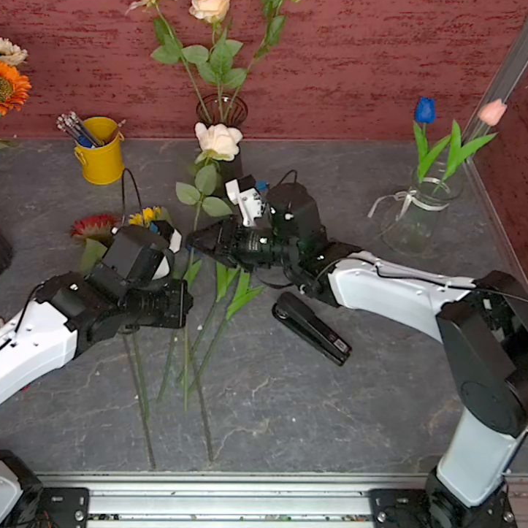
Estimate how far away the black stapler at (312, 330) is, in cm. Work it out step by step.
Edge pixels: (277, 300), (348, 360)
Actual size ≈ 15.2 cm
Size in the image = sqrt((348 - 277)^2 + (360 - 300)^2) = 93 px
Focal length ≈ 530 px
Distance from the camera = focal length * actual size / size in the image = 530 * 15.2 / 93 = 86.6 cm
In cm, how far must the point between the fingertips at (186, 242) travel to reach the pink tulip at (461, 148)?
50.6
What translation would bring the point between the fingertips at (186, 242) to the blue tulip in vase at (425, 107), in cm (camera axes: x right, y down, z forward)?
40.1, -22.4, 2.6
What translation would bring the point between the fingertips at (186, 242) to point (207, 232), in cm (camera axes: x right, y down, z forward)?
3.3, -1.7, -2.5
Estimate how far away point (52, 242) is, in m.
1.057
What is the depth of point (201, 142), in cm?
95.6
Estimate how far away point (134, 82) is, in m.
1.144
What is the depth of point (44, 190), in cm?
114.6
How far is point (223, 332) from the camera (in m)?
0.940
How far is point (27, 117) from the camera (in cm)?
122.0
